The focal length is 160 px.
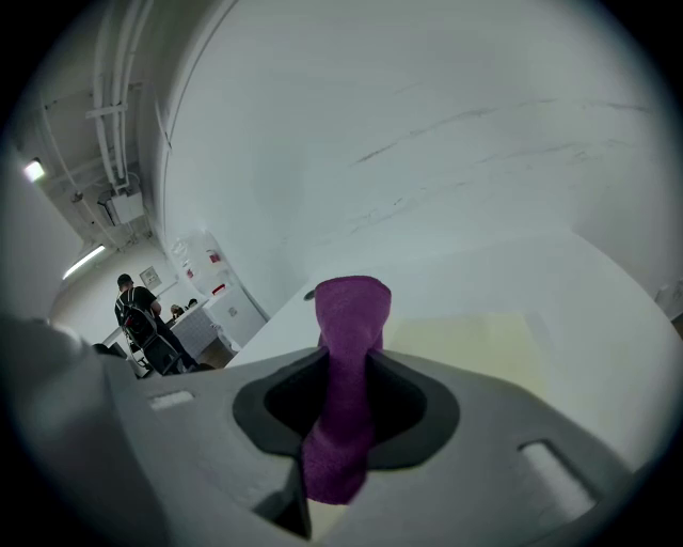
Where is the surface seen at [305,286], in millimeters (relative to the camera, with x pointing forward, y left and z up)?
(632, 151, -68)

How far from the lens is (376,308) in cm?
11.5

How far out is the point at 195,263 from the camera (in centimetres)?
88.5

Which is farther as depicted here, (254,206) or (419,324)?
(254,206)

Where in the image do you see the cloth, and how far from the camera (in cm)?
(348, 353), 9.4 cm

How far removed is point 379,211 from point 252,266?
787mm

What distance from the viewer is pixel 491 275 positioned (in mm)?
255

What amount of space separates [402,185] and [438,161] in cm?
9.9

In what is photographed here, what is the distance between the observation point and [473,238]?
33.5 centimetres

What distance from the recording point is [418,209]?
36.6 cm

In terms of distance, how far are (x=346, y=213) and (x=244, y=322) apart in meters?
1.103

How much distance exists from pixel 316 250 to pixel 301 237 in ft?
0.247

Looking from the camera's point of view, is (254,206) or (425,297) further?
(254,206)

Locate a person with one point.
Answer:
(136, 310)

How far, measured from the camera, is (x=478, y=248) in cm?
33.8

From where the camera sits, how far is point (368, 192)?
0.399 metres

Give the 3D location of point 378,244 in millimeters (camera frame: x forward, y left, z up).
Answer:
(463, -102, 76)

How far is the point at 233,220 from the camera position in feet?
2.412
